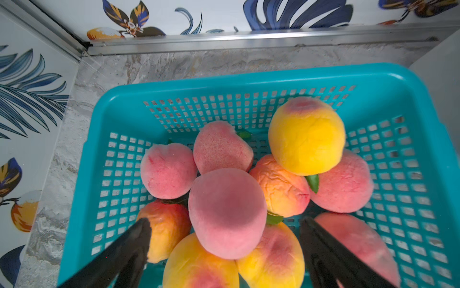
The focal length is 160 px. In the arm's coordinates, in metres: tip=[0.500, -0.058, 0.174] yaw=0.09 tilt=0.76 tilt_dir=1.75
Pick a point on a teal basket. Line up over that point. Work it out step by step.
Teal basket: pixel (379, 98)
Spot straight below the gripper: (235, 203)
Error right in the picture ~ 0.160 m
Error up in the picture ~ 0.107 m
Picture right, in the arm's axes = (cos(yaw), sin(yaw)) = (cos(0.09), sin(0.09)) = (0.996, 0.090)
Picture up, in the arm's axes = (-sin(yaw), cos(yaw)) = (-0.090, 0.996)
Move = error right * picture right + error up * picture up = 0.160 * (0.996, 0.090) + 0.107 * (-0.090, 0.996) = (0.150, 0.121) m
New position = tip + move = (0.500, -0.058) + (0.150, 0.121) = (0.650, 0.063) m
Length of the move = sqrt(0.150**2 + 0.121**2) = 0.193 m
Already lined up (within 0.02 m)? 0.193 >= 0.02, so no
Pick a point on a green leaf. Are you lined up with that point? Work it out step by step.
Green leaf: pixel (315, 181)
Spot straight below the gripper: (235, 203)
Error right in the picture ~ 0.093 m
Error up in the picture ~ 0.027 m
Picture right, in the arm's axes = (cos(yaw), sin(yaw)) = (cos(0.09), sin(0.09)) = (0.996, 0.090)
Picture up, in the arm's axes = (-sin(yaw), cos(yaw)) = (-0.090, 0.996)
Move = error right * picture right + error up * picture up = 0.093 * (0.996, 0.090) + 0.027 * (-0.090, 0.996) = (0.090, 0.035) m
New position = tip + move = (0.500, -0.058) + (0.090, 0.035) = (0.590, -0.023) m
Length of the move = sqrt(0.090**2 + 0.035**2) = 0.097 m
Lined up (within 0.02 m)? 0.097 >= 0.02, so no
